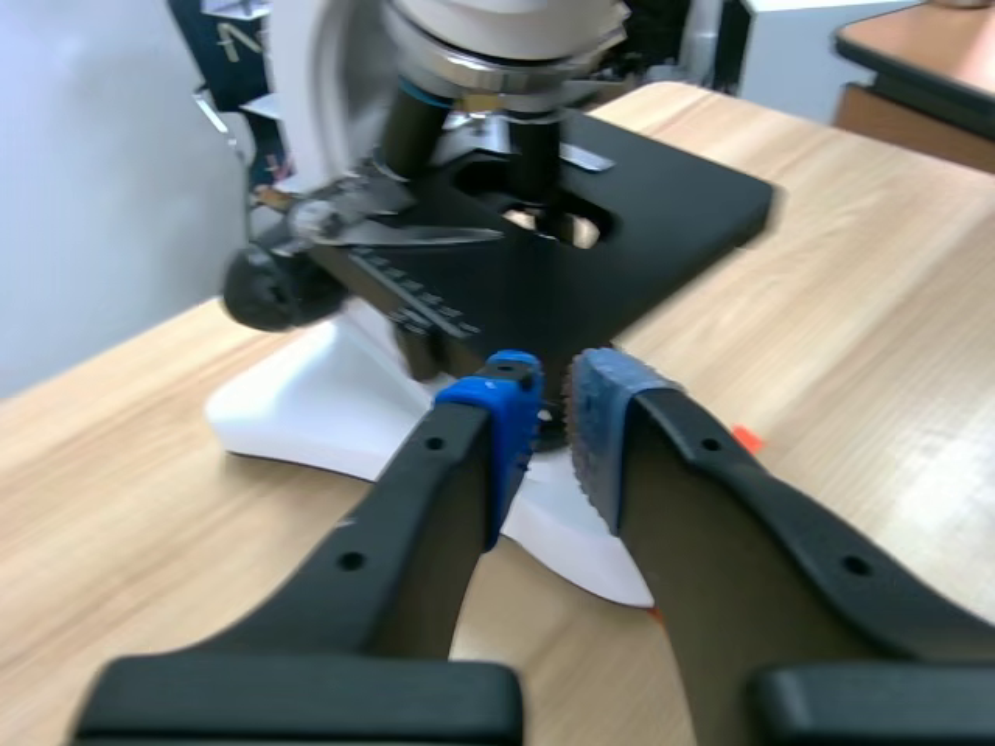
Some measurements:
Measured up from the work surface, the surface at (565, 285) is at 18.5 cm.
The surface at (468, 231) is 18.8 cm above the work surface.
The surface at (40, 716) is 0.0 cm above the work surface.
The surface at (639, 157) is 18.7 cm above the work surface.
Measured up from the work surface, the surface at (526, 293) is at 18.5 cm.
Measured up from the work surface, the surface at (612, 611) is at 0.0 cm.
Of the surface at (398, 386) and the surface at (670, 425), the surface at (670, 425) is higher.
